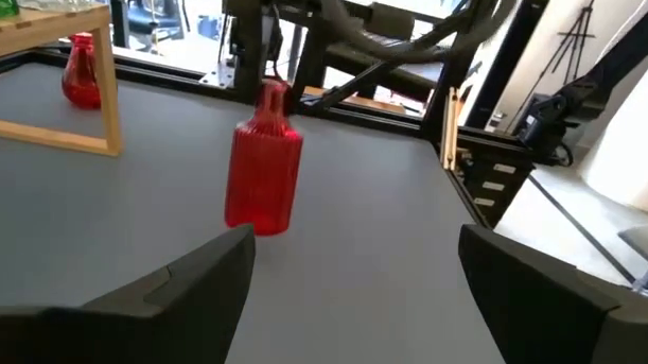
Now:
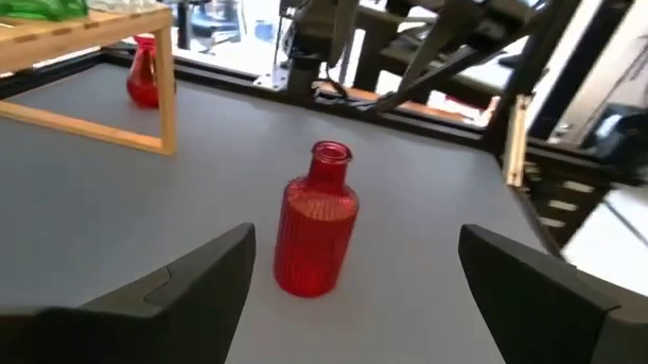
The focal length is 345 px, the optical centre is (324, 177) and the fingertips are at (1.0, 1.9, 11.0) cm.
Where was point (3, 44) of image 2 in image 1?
out of view
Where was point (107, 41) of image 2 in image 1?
[40, 41]
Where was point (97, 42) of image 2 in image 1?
[29, 42]
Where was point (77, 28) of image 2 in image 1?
[8, 27]
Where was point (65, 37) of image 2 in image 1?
out of view
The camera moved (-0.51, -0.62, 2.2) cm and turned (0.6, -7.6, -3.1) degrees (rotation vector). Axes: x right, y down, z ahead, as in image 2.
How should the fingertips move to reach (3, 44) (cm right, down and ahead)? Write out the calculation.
In image 1: out of view, so can't triangulate
Depth by eye: about 18.9 cm
Right of the camera: about -17.8 cm
Down from the camera: about -7.4 cm
Offset = (right, down, depth) - fingertips = (-17.8, -7.4, 18.9) - (1.0, 1.9, 11.0) = (-18.8, -9.3, 7.9) cm
Between the fingers? no
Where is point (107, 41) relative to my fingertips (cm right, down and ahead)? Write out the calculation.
In image 1: (40, 41)
Lens distortion: small, but there's too little parallax to triangulate reliably
Depth by eye: about 26.5 cm
Right of the camera: about -16.9 cm
Down from the camera: about -10.6 cm
Offset = (right, down, depth) - fingertips = (-16.9, -10.6, 26.5) - (1.0, 1.9, 11.0) = (-17.9, -12.5, 15.5) cm
Between the fingers? no
